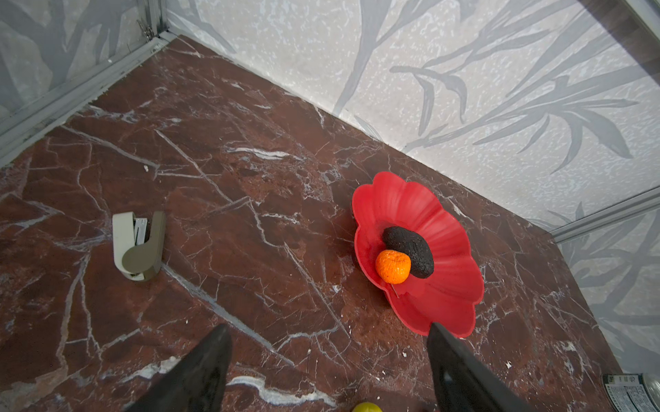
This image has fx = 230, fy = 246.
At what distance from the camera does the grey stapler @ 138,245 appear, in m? 0.221 m
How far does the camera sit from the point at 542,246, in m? 0.666 m
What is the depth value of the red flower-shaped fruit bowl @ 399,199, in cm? 43.7 cm
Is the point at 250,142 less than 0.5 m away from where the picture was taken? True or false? true
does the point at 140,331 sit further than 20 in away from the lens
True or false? false
